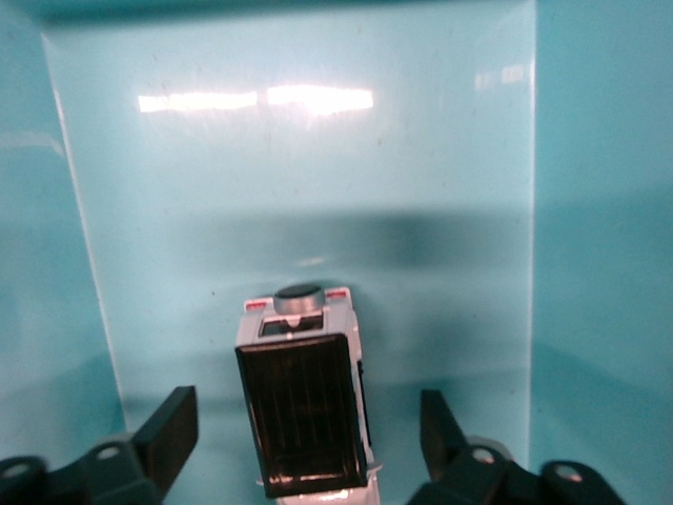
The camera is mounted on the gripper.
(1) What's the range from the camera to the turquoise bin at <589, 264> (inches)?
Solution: 6.6 inches
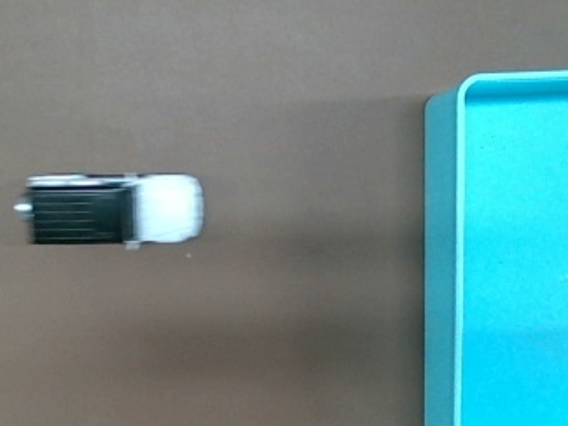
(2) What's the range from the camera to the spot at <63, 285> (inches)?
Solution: 20.9 inches
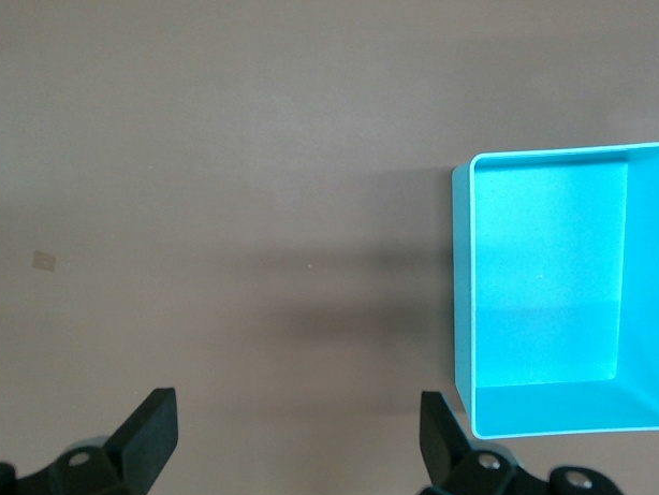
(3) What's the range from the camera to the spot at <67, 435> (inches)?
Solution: 23.2 inches
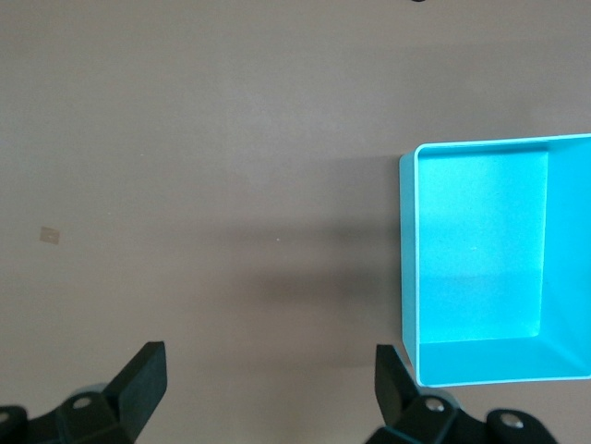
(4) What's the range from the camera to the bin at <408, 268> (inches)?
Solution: 19.7 inches
